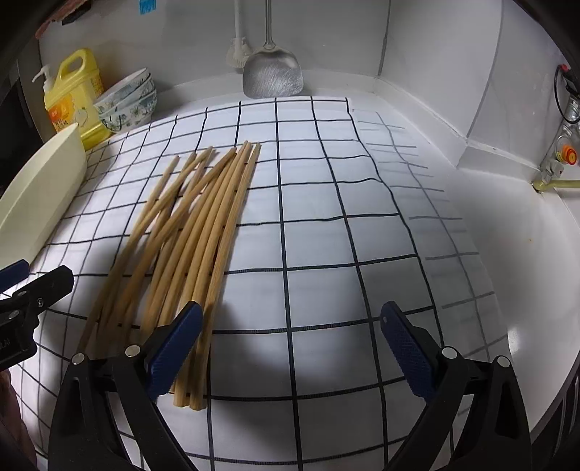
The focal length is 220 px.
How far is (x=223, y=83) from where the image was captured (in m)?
0.324

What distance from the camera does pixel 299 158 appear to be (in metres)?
0.206

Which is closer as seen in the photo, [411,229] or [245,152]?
[411,229]

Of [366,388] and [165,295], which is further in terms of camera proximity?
[165,295]

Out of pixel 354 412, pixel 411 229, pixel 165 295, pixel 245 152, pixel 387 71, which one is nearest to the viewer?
pixel 354 412

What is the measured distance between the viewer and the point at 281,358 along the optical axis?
0.364 ft

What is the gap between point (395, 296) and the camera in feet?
0.424

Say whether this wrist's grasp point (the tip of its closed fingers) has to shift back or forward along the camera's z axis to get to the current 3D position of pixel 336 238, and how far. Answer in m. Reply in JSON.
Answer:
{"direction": "forward", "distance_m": 0.024}

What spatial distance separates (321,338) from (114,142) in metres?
0.396

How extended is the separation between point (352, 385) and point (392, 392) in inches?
0.99

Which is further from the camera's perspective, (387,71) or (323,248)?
(387,71)

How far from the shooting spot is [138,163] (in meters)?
0.217

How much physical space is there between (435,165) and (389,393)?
0.821 ft

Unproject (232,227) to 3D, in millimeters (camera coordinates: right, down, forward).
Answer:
(-43, -14, 157)

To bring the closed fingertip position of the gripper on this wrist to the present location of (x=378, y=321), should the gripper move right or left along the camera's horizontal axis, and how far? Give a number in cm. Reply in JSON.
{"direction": "right", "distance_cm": 5.1}

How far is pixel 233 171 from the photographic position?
19.2 cm

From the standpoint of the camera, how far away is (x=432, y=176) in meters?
0.204

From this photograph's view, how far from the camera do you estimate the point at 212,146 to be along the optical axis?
0.220m

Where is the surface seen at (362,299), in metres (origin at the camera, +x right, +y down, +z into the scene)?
(0.044, 0.032, 0.129)

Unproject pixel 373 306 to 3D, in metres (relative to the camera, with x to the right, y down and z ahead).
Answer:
(0.050, 0.036, 0.126)

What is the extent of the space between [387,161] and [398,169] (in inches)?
0.61

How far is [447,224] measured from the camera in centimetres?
16.4

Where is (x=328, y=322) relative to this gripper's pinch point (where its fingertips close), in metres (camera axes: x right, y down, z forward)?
(0.020, 0.007, -0.007)

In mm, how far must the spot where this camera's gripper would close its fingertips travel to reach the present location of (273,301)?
12

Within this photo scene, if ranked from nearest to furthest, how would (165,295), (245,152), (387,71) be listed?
(165,295), (245,152), (387,71)

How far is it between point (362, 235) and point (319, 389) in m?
0.107

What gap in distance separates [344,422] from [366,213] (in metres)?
0.145
